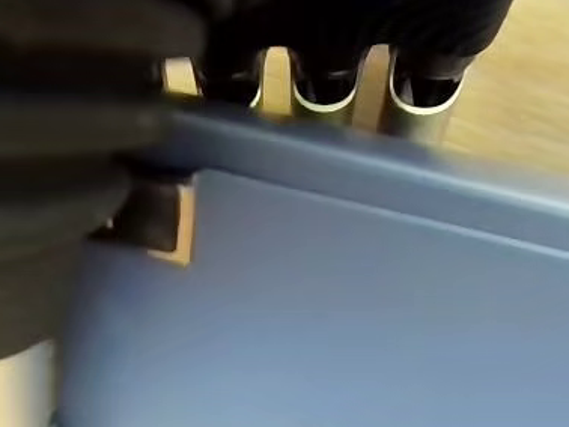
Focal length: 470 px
Q1. Find the distance between pixel [366, 236] and the camera. Report lengths in cm. A rough figure will do.
A1. 10cm

Q2. Camera distance of pixel [44, 176], in cm? A rough figure will do.
A2. 6cm

Q3. Pixel [553, 20] farther than pixel [256, 155] by, in cm? A rough figure will do.
A3. 8cm

Q4. What's the z-distance of pixel [276, 175] from the camera, in cm? A rough figure will do.
A4. 9cm

Q5. From where this photo was taken, how far away is pixel [276, 184], in cm? A rough figure will do.
A5. 10cm

Q6. Give the depth of pixel [205, 160] relative to the camera. Report lengths in cm. A rough figure will do.
A6. 8cm

